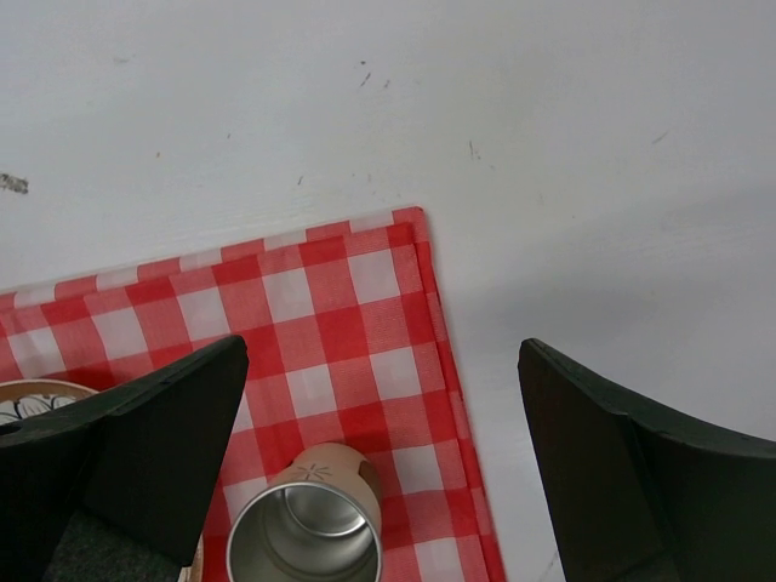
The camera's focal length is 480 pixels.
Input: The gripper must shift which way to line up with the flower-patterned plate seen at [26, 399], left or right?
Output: Left.
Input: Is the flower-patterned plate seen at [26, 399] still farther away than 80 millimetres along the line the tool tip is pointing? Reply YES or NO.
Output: NO.
